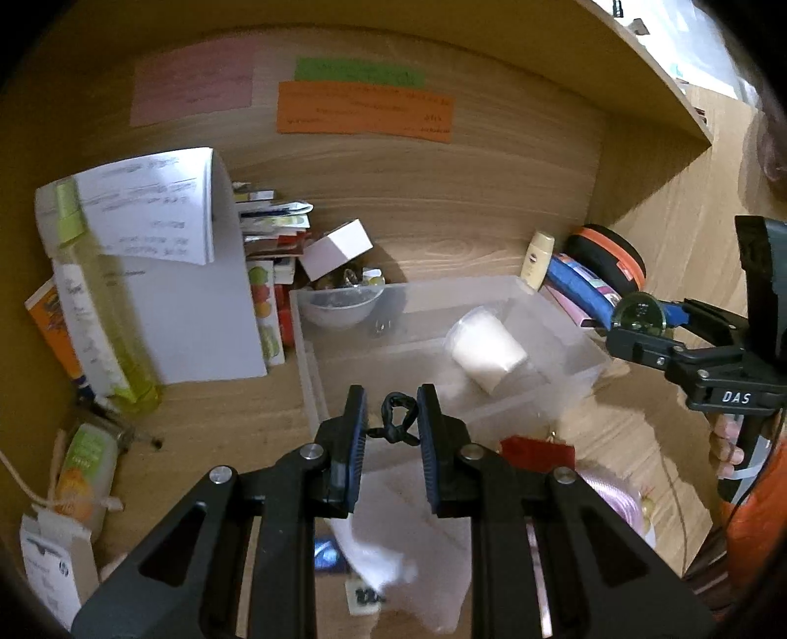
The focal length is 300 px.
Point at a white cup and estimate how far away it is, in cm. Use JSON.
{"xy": [485, 347], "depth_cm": 25.5}
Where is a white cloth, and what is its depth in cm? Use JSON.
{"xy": [404, 516], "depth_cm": 13.5}
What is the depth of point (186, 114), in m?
0.206
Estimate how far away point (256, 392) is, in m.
0.254
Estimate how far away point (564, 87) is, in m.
0.300
